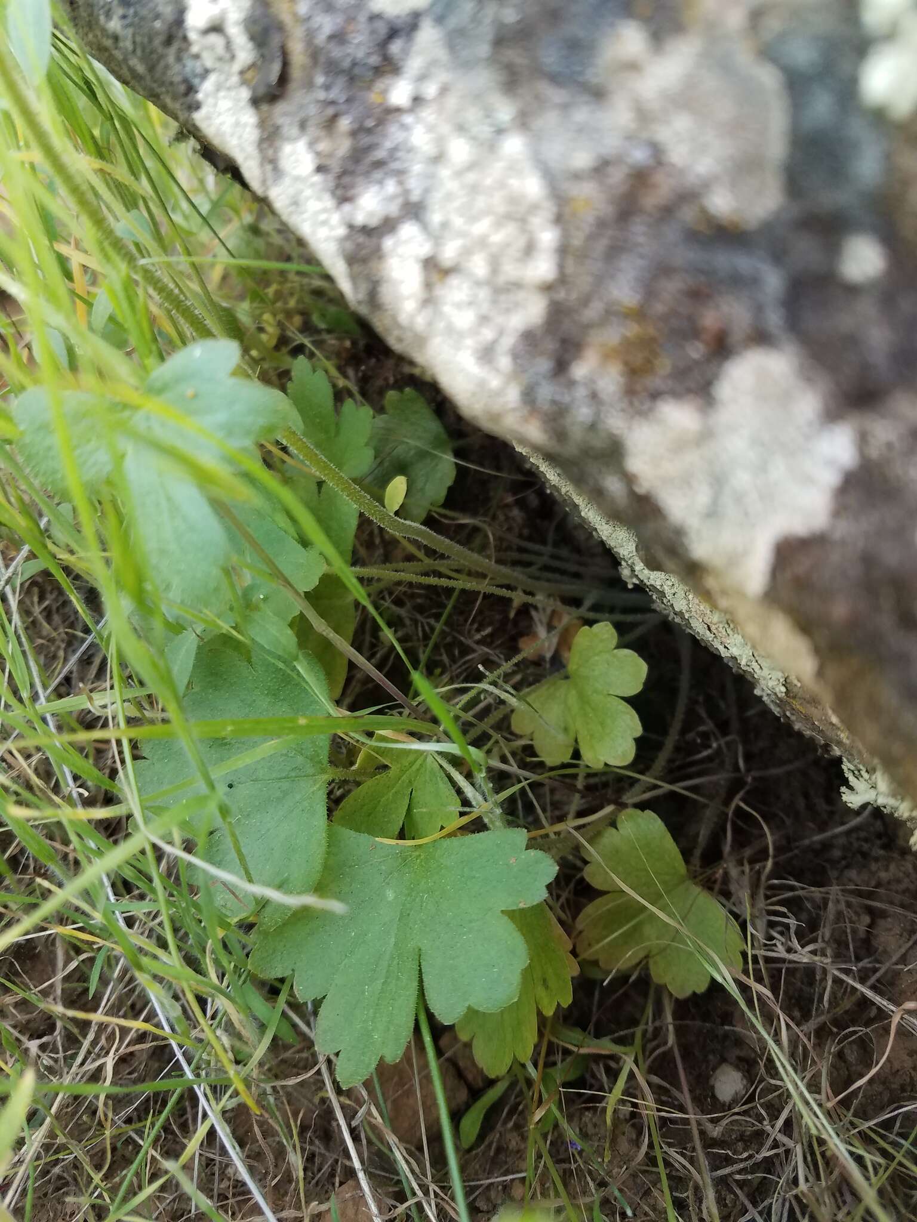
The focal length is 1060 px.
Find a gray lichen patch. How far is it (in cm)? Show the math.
Position in the image: (744, 466)
Endpoints: (690, 554), (802, 366)
Size in pixels = sqrt((802 - 690)**2 + (554 - 366)**2) = 219 px
Actual size ~ 2.3 cm
Distance = focal length * actual size / size in pixels = 1060 * 2.3 / 219 = 11.1 cm
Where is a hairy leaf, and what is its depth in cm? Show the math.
Position in the image: (408, 938)
Endpoints: (302, 997), (544, 855)
Size in pixels = sqrt((544 - 302)**2 + (997 - 855)**2) = 281 px
Actual size ~ 4.5 cm
Distance = focal length * actual size / size in pixels = 1060 * 4.5 / 281 = 17.0 cm
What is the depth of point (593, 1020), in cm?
19.0
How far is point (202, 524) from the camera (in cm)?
13.3
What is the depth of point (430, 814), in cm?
17.7
